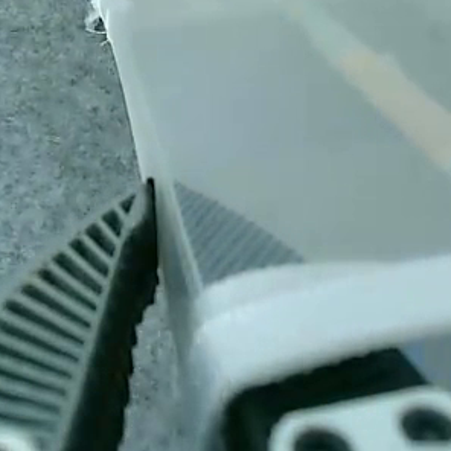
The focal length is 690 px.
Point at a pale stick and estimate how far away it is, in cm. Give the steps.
Position in the image: (413, 119)
Endpoints: (386, 118), (417, 85)
Apparent size = √((417 − 386)² + (118 − 85)²) = 45 px
Real size ≈ 1.3 cm
Distance = focal length × real size / apparent size = 690 × 1.3 / 45 = 19.9 cm
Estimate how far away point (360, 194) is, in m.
0.18
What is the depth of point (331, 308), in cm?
7.3
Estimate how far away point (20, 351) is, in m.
0.07
